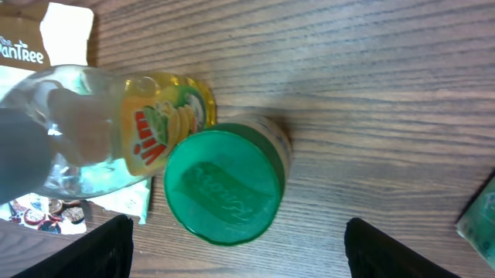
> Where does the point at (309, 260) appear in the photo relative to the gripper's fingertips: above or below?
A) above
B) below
B
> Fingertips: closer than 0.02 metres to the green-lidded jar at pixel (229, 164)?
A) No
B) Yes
A
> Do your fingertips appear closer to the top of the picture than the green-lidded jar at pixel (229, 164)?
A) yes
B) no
B
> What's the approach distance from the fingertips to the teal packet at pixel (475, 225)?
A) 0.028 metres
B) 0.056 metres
B
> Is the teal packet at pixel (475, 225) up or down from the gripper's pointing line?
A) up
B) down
B
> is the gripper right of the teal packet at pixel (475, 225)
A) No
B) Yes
A
